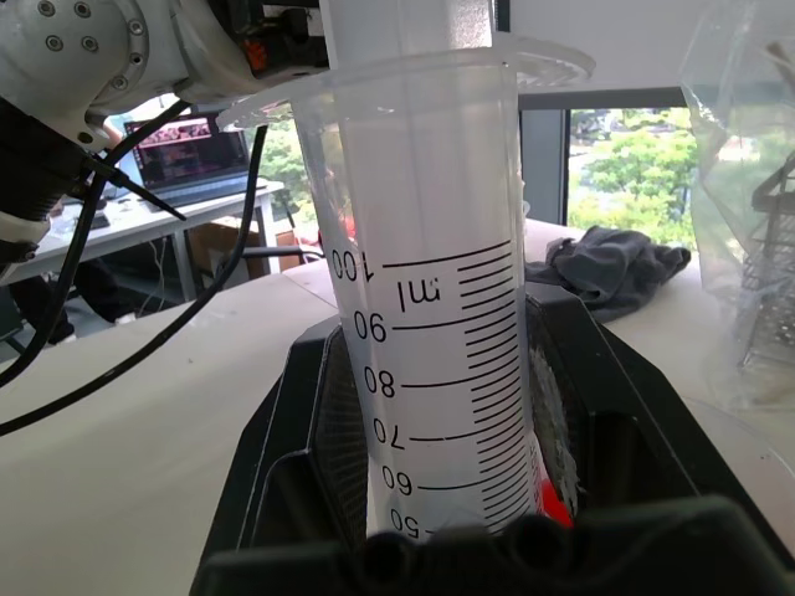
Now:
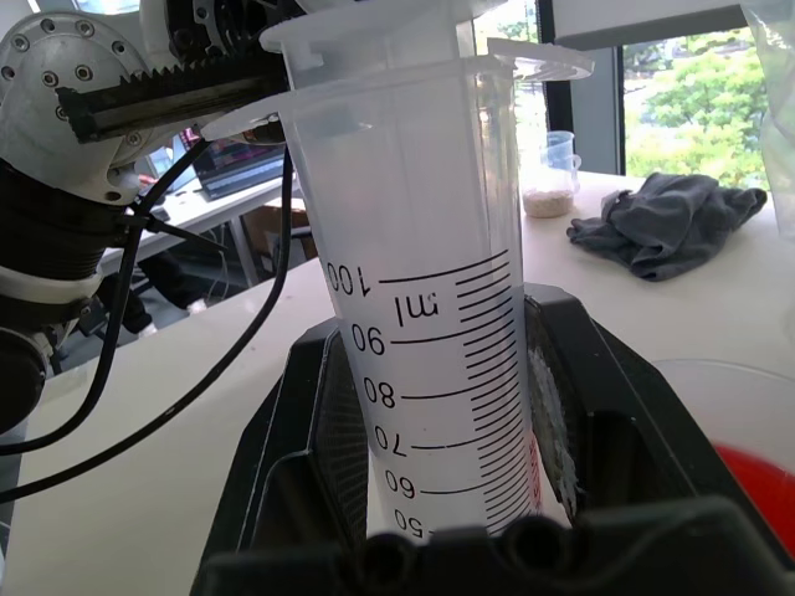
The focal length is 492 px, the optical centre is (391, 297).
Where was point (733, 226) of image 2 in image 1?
[662, 279]
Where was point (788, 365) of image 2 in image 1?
[706, 406]
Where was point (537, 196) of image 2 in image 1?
hidden
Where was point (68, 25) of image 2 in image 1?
out of view
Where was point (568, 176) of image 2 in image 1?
hidden
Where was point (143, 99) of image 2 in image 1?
moved
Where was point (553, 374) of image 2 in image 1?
on the gripper
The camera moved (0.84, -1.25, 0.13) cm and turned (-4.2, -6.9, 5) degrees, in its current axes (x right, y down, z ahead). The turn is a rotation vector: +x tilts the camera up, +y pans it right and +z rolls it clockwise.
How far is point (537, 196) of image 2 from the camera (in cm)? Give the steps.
In image 1: hidden, so can't triangulate
Depth ≈ 61.1 cm
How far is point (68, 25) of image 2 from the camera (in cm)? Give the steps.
In image 1: out of view, so can't triangulate
Depth ≈ 17.0 cm
